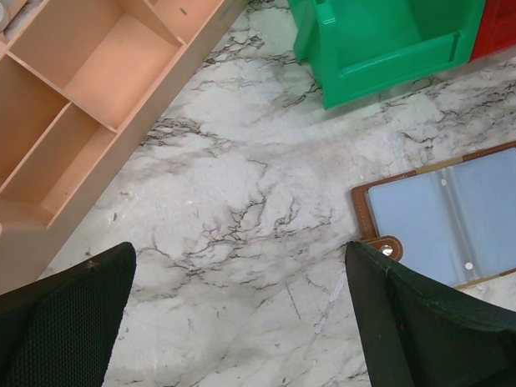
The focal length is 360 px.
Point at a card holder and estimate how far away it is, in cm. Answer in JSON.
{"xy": [462, 212], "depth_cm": 29.5}
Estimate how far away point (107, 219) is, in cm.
28.7
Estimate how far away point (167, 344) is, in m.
0.283
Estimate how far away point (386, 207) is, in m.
0.287
